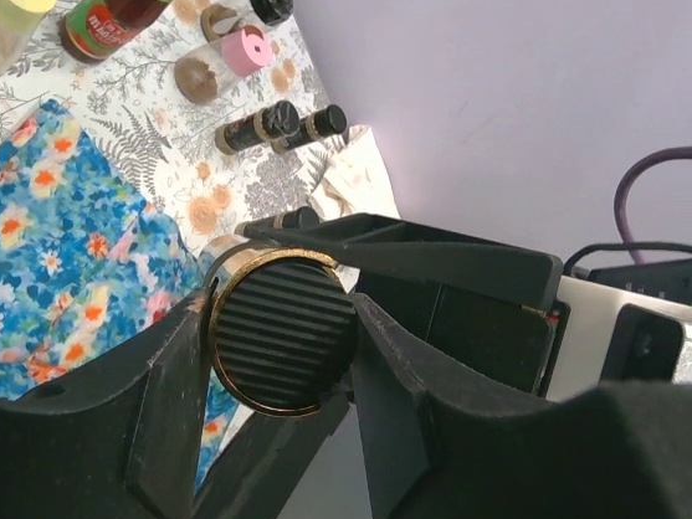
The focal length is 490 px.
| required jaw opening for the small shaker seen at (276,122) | 36 mm |
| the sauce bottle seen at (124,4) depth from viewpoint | 416 mm |
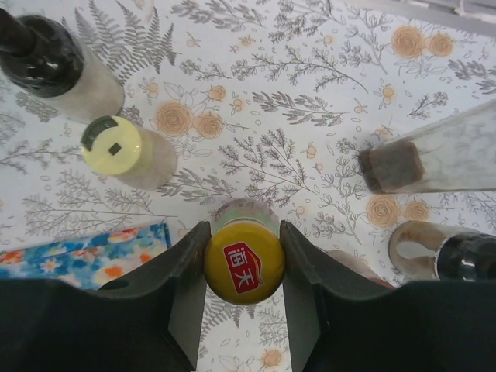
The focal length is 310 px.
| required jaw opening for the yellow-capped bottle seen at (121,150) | 43 mm |
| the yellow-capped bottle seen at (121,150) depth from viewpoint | 233 mm |
